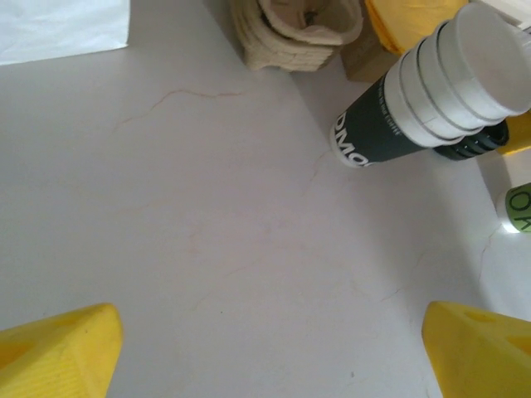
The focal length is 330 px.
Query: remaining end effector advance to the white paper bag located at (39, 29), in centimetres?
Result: 17.4 cm.
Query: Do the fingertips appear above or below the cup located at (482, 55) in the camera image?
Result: In the camera image, the fingertips are below the cup located at (482, 55).
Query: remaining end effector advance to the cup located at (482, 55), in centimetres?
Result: 17.4 cm.
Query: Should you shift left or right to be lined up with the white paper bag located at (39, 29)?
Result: I'd say left.
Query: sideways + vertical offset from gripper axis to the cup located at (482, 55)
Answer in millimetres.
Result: You'd move 146 mm right and 64 mm up.
